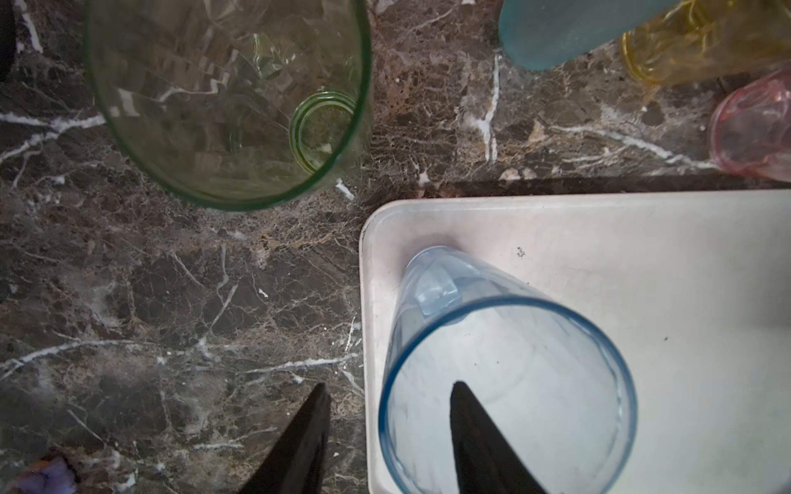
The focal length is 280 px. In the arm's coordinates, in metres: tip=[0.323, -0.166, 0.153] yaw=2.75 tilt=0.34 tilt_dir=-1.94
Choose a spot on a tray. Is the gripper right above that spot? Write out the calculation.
Tray: pixel (671, 266)
Spot straight below the gripper: (388, 396)
Error right in the picture ≈ 0.224 m
Error up in the picture ≈ 0.013 m
Picture right, in the arm's axes = (cos(yaw), sin(yaw)) = (cos(2.75), sin(2.75)) = (-0.924, 0.382)
Picture up, in the arm's axes = (-sin(yaw), cos(yaw)) = (-0.382, -0.924)
Move = error right * picture right + error up * picture up = 0.224 * (-0.924, 0.382) + 0.013 * (-0.382, -0.924) = (-0.212, 0.074) m
Target = tip + move = (0.323, -0.166) + (-0.212, 0.074) = (0.111, -0.092) m
Length of the move = sqrt((-0.212)^2 + 0.074^2) = 0.225 m
Lined up (within 0.02 m)? 0.225 >= 0.02, so no
